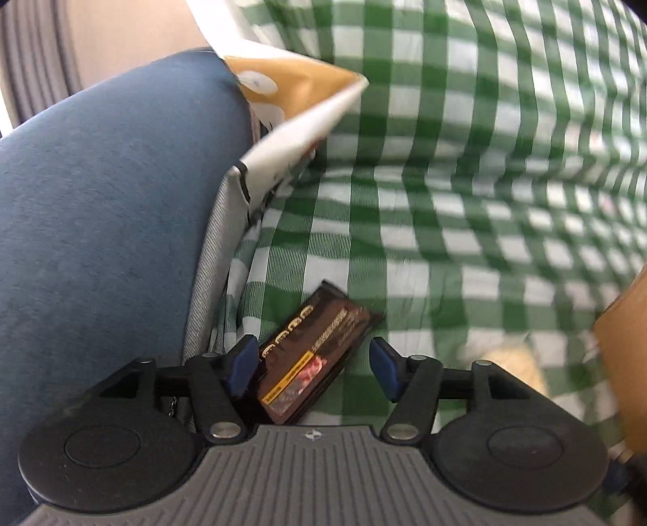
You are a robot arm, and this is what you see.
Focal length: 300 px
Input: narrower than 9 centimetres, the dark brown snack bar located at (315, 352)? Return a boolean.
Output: True
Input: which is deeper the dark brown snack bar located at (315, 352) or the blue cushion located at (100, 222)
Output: The dark brown snack bar
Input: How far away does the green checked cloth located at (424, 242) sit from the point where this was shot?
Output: About 25.7 centimetres
